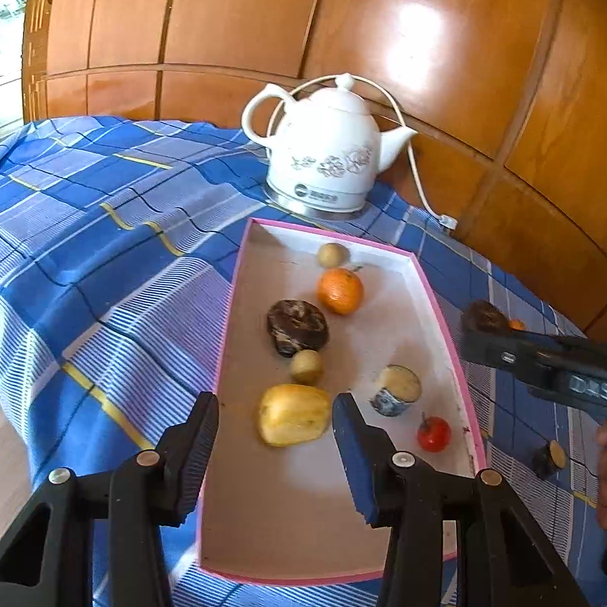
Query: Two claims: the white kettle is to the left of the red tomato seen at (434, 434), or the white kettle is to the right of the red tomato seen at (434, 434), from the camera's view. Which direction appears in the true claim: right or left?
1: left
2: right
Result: 1
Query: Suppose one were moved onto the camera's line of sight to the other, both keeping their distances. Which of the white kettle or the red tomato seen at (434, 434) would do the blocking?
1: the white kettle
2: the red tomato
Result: 2
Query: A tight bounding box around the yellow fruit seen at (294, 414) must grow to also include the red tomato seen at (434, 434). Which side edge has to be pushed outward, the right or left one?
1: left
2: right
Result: 2
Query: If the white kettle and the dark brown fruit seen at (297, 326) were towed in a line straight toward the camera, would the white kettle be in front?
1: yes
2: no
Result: 2
